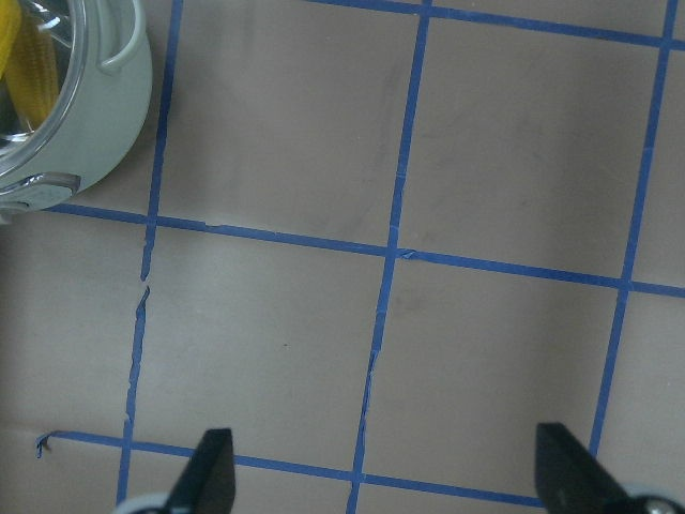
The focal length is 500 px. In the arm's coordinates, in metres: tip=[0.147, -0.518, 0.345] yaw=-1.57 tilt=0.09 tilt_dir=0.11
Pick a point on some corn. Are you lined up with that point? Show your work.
Corn: pixel (32, 63)
Where the gripper would land: (363, 311)
Offset right in the picture ≈ -0.282 m
Offset up in the picture ≈ 0.229 m
Picture right, in the arm's axes = (cos(yaw), sin(yaw)) = (cos(-1.57), sin(-1.57)) = (0.001, -1.000)
Picture up, in the arm's axes = (-sin(yaw), cos(yaw)) = (1.000, 0.001)
Move = offset right × picture right + offset up × picture up = -0.282 × (0.001, -1.000) + 0.229 × (1.000, 0.001) = (0.229, 0.282) m
Goal = tip + move = (0.147, -0.518) + (0.229, 0.282) = (0.376, -0.236) m
Distance to move = √(0.229² + 0.282²) = 0.363 m
Lined up (within 0.02 m)? 0.363 ≥ 0.02, so no
